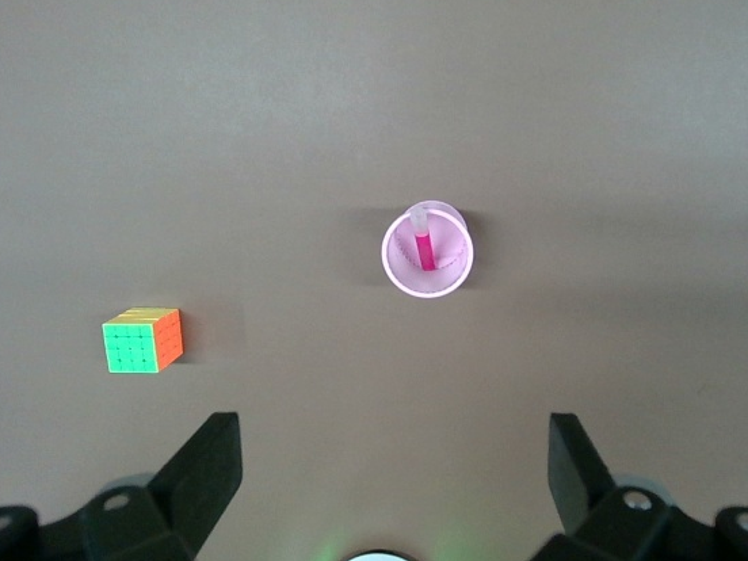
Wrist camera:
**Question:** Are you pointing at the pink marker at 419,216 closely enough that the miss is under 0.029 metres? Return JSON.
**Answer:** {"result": false}

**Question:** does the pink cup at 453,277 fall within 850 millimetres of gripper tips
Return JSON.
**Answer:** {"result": true}

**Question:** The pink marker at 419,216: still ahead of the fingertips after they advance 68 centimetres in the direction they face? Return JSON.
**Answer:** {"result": false}

